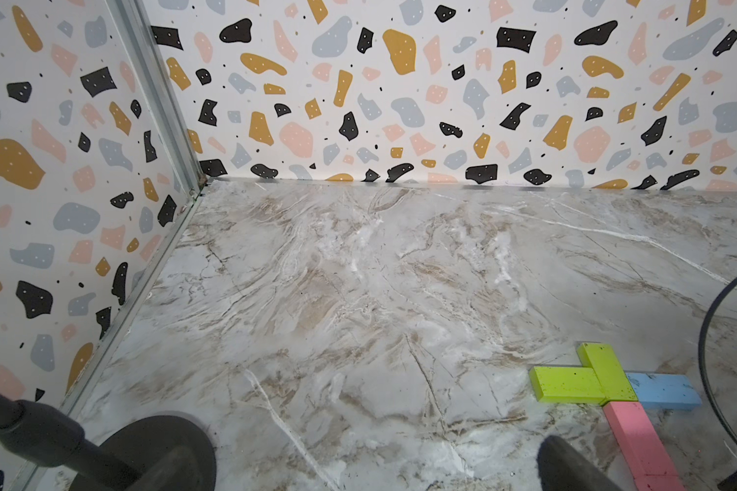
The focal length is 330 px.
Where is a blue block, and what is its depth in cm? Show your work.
Position in the image: (664, 391)
Edges: (634, 390), (697, 393)
Size in pixels = √((697 - 634)² + (393 - 390)²) = 63 px
Real size ≈ 6.0 cm
Distance from the camera = focal length · real size / size in pixels = 330 · 6.0 / 63 = 31.4 cm
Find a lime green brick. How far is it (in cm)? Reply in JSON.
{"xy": [595, 355], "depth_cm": 34.1}
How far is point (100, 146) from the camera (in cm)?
40.1
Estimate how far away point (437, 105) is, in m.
0.49
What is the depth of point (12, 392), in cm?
31.7
